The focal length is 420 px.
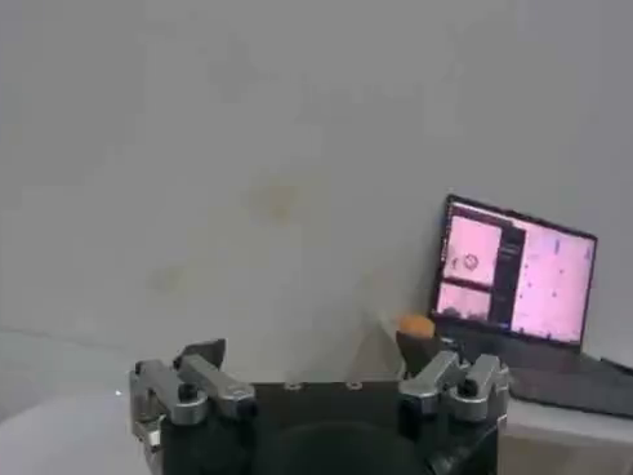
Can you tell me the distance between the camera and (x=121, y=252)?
685 mm

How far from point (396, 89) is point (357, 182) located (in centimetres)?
17.6

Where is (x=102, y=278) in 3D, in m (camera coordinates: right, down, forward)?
(-0.360, 0.068, 0.684)

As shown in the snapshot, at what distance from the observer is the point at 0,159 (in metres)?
0.63

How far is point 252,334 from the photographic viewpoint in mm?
752

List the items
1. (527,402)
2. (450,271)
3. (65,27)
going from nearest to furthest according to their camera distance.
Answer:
(527,402), (65,27), (450,271)

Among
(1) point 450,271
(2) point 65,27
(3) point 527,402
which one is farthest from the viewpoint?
(1) point 450,271

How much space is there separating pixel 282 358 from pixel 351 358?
5.17 inches

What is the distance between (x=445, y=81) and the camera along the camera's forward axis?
0.77m

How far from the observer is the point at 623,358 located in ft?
3.14

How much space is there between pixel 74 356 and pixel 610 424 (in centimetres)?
77.3

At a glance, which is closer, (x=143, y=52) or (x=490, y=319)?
(x=143, y=52)

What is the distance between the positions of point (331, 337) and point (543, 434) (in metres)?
0.38

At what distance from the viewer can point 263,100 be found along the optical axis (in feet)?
2.30

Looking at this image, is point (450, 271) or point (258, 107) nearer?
point (258, 107)

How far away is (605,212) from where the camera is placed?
2.934 ft

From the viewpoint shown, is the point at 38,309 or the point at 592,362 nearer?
the point at 38,309

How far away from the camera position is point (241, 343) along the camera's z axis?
0.75 m

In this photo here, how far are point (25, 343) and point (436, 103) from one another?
805 mm

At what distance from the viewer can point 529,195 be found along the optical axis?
84.8cm

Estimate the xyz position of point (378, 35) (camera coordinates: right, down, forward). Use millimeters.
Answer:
(105, -345, 729)

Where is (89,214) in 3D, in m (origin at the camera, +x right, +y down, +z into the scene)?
(-0.372, -0.037, 0.667)

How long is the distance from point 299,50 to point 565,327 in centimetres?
73.1
